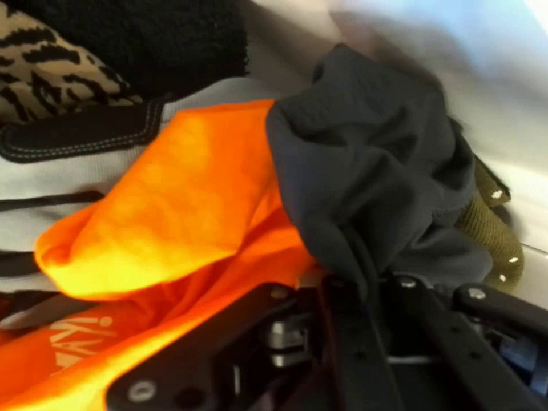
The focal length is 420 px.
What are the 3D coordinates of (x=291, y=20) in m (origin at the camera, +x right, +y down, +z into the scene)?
(0.007, -0.074, 0.167)

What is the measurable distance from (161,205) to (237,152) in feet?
0.103

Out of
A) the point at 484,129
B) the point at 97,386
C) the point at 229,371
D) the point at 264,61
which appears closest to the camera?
the point at 229,371

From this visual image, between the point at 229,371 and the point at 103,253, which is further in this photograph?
the point at 103,253

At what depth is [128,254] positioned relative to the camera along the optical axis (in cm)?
13.5

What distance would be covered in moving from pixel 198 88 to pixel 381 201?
0.092 m

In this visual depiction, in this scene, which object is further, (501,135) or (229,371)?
(501,135)

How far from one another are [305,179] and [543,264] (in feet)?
0.565

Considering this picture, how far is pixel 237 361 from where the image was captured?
0.099m

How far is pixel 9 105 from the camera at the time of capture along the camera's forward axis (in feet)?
0.526

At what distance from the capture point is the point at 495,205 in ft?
0.706

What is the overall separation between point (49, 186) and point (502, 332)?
0.513 feet

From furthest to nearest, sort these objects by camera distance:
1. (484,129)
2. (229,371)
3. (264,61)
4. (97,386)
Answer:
(264,61) → (484,129) → (97,386) → (229,371)

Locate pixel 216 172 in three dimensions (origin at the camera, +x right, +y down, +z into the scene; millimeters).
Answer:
(-20, -11, 143)

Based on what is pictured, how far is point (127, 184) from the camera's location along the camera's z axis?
0.141m

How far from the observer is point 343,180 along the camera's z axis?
12.8 cm

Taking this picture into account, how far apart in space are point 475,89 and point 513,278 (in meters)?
0.121

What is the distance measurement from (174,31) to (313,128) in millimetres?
75

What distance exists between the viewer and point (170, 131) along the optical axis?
5.68 inches

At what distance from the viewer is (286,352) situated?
12.0 cm

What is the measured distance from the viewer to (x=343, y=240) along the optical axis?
0.127 metres

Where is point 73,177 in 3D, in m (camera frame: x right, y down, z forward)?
(-0.075, -0.010, 0.156)

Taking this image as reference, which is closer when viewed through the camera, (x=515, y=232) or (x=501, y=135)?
(x=501, y=135)
